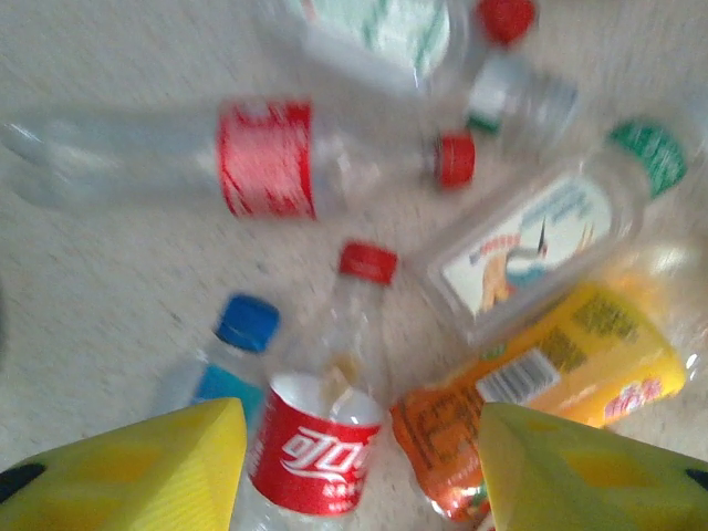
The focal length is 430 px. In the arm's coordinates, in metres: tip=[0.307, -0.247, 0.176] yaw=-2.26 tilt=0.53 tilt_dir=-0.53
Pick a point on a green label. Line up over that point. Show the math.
Green label: pixel (643, 137)
Going straight down, the gripper lands at: (387, 337)
Error right in the picture ≈ 0.119 m
Error up in the picture ≈ 0.098 m
Picture right, in the arm's axes = (cos(yaw), sin(yaw)) = (cos(-2.26), sin(-2.26)) = (-0.636, -0.772)
Picture up, in the arm's axes = (-sin(yaw), cos(yaw)) = (0.772, -0.636)
Move = error right × picture right + error up × picture up = 0.119 × (-0.636, -0.772) + 0.098 × (0.772, -0.636) = (0.000, -0.154) m
Goal = tip + move = (0.307, -0.247) + (0.000, -0.154) = (0.307, -0.401) m
Length of the move = √(0.000² + (-0.154)²) = 0.154 m
Lined up already (within 0.02 m)? 0.154 ≥ 0.02, so no
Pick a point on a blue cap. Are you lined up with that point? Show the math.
Blue cap: pixel (249, 323)
Going straight down, the gripper lands at: (387, 337)
Error right in the picture ≈ -0.070 m
Error up in the picture ≈ 0.011 m
Picture right, in the arm's axes = (cos(yaw), sin(yaw)) = (cos(-2.26), sin(-2.26)) = (-0.636, -0.772)
Picture up, in the arm's axes = (-sin(yaw), cos(yaw)) = (0.772, -0.636)
Move = error right × picture right + error up × picture up = -0.070 × (-0.636, -0.772) + 0.011 × (0.772, -0.636) = (0.053, 0.047) m
Goal = tip + move = (0.307, -0.247) + (0.053, 0.047) = (0.360, -0.200) m
Length of the move = √(0.053² + 0.047²) = 0.071 m
Lined up (within 0.02 m)? 0.071 ≥ 0.02, so no
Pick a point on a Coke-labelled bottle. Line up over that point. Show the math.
Coke-labelled bottle: pixel (328, 398)
Going straight down, the gripper lands at: (387, 337)
Error right in the picture ≈ -0.028 m
Error up in the picture ≈ -0.027 m
Picture right, in the arm's axes = (cos(yaw), sin(yaw)) = (cos(-2.26), sin(-2.26)) = (-0.636, -0.772)
Picture up, in the arm's axes = (-sin(yaw), cos(yaw)) = (0.772, -0.636)
Move = error right × picture right + error up × picture up = -0.028 × (-0.636, -0.772) + (-0.027) × (0.772, -0.636) = (-0.003, 0.039) m
Goal = tip + move = (0.307, -0.247) + (-0.003, 0.039) = (0.304, -0.208) m
Length of the move = √((-0.003)² + 0.039²) = 0.039 m
Lined up already (within 0.02 m)? 0.039 ≥ 0.02, so no
